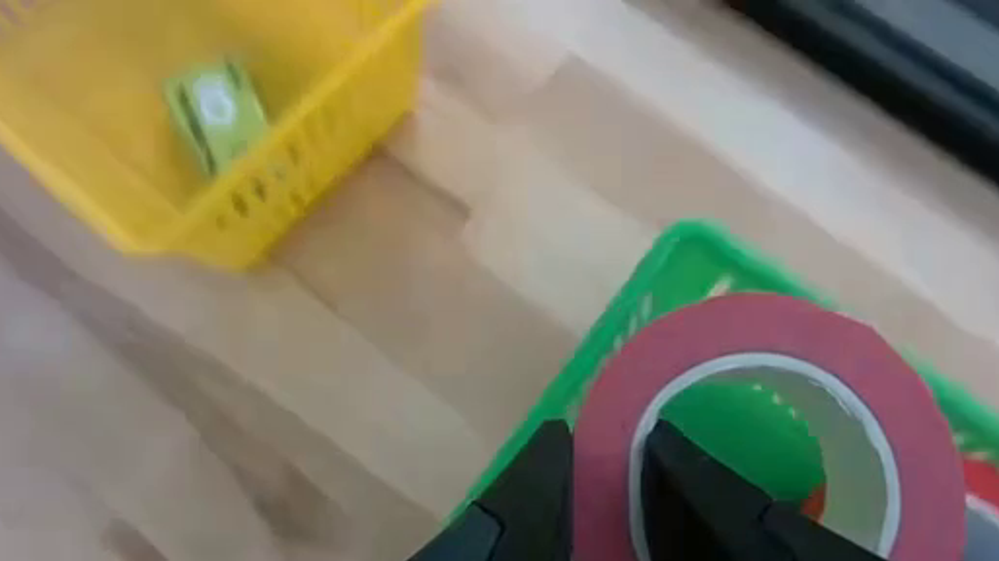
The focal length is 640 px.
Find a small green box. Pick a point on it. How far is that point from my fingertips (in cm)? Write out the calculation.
Where the fingertips would meet: at (617, 458), depth ≈ 10.9 cm
Small green box: at (211, 96), depth ≈ 20.7 cm
Ahead = object depth - fingertip depth = 20.7 - 10.9 = 9.8 cm
Right of the fingertips ≈ -12.4 cm
Down from the fingertips ≈ -10.2 cm
Distance = sqrt(ahead^2 + right^2 + down^2) = sqrt(9.8^2 + (-12.4)^2 + (-10.2)^2) = 18.8 cm
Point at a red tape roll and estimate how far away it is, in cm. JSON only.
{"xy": [768, 337], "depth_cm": 10.9}
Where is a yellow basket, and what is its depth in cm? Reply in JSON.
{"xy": [55, 67], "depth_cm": 22.7}
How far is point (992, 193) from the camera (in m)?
0.23
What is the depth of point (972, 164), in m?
0.23
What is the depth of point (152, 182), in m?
0.22
